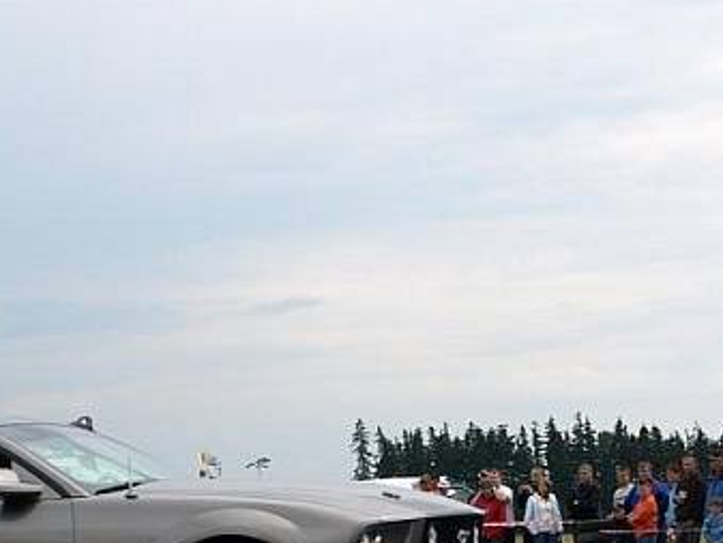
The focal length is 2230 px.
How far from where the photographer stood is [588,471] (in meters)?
29.5

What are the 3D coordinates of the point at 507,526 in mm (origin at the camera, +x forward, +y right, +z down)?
(29884, 1944, 3412)

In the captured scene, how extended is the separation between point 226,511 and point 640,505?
17.6 m

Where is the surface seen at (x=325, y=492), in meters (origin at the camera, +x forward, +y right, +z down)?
(11.71, -0.19, 1.16)

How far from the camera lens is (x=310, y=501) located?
1149 cm

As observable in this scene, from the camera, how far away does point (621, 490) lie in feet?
95.4

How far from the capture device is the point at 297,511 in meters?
11.4

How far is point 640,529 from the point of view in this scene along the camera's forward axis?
28.2 m

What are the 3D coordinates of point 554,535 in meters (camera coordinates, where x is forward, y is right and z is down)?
(29.10, 2.50, 3.43)

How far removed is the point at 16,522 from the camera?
11724mm

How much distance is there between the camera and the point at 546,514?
2921cm

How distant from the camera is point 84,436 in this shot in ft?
41.9

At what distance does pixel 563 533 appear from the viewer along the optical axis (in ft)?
98.4
